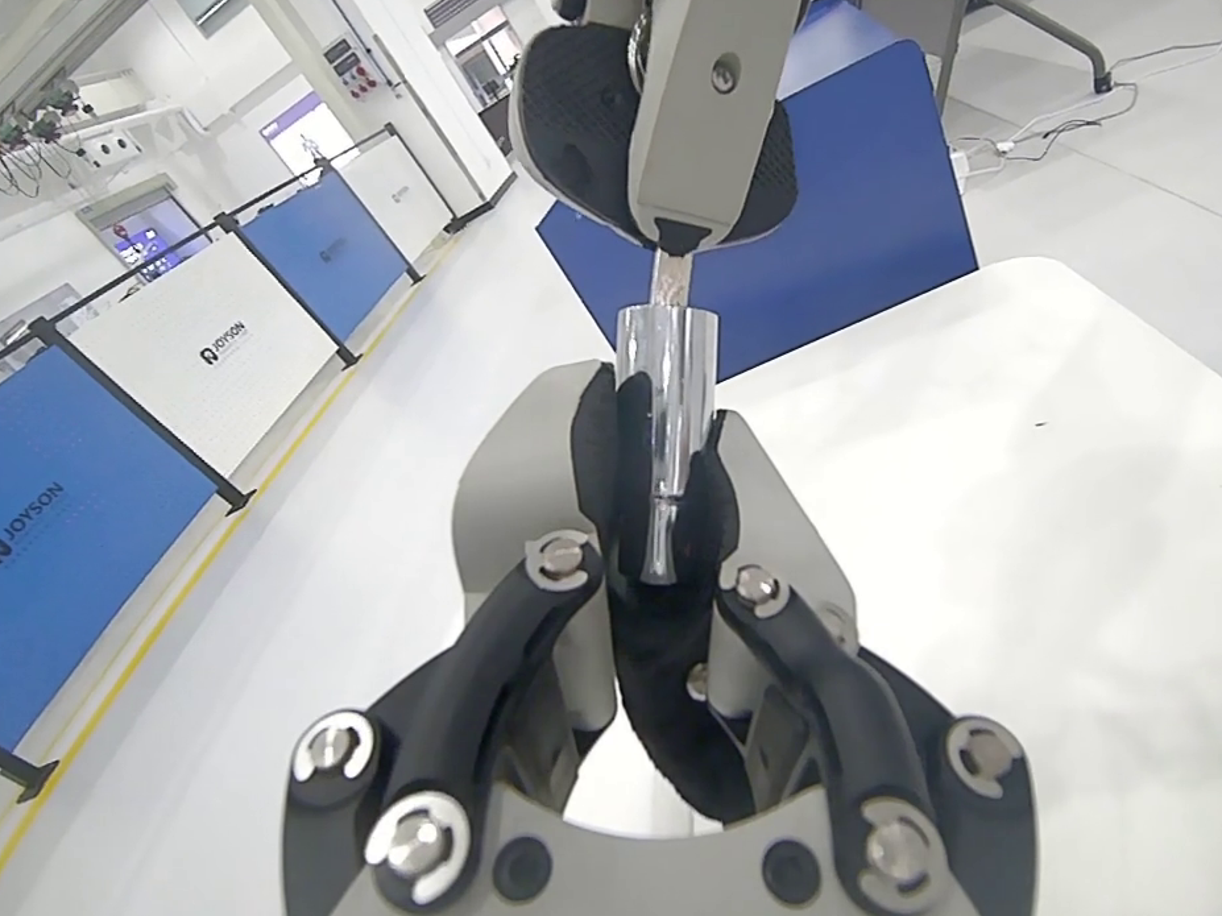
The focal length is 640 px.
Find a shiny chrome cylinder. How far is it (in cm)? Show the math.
Location: (667, 340)
Edges: (656, 583), (671, 259)
Span in the image = √((671 - 656)² + (583 - 259)²) = 324 px
Real span ≈ 6.1 cm
Distance from the camera = focal length × real span / span in the image = 640 × 6.1 / 324 = 12.0 cm
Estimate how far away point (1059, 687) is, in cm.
30.2
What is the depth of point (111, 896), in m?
1.41
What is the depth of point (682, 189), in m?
0.11
